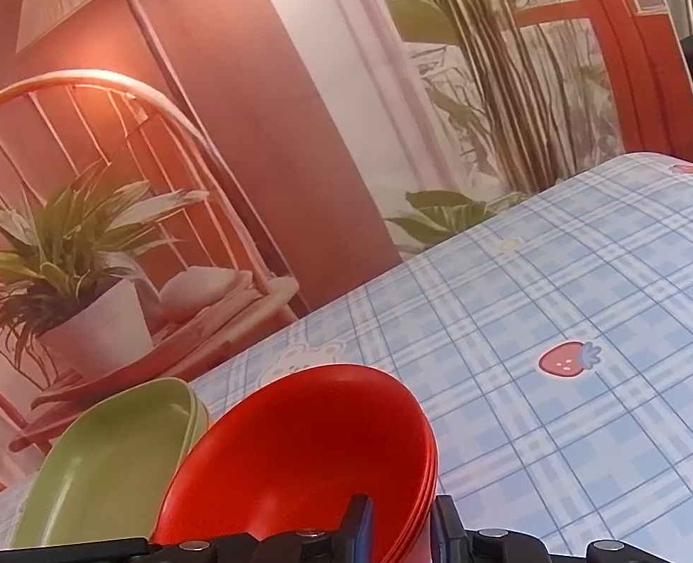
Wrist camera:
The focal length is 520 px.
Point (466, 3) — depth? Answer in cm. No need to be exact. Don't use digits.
forty-six centimetres
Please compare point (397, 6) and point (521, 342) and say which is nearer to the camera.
point (521, 342)
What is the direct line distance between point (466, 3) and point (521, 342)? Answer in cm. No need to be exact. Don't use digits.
thirty-six centimetres
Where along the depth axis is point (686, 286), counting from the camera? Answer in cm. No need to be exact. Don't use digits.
twenty-four centimetres
